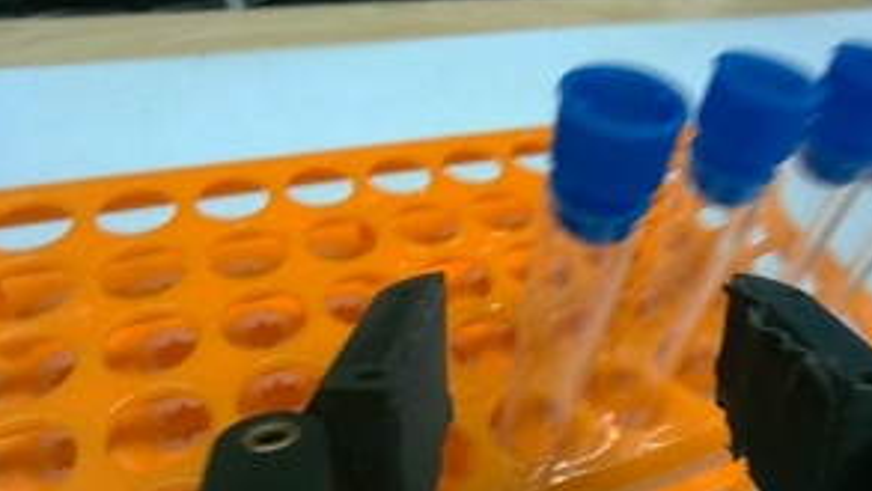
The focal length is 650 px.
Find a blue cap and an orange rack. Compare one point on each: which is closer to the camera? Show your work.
Blue cap: pixel (760, 102), depth ≈ 8.6 cm
Orange rack: pixel (129, 310), depth ≈ 14.0 cm
Compare the depths: 8.6 < 14.0
Closer to the camera: blue cap
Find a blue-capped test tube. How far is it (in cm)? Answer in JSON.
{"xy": [620, 108], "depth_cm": 8.2}
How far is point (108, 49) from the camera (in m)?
0.338
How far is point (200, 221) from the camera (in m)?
0.162
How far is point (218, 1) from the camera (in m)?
1.743
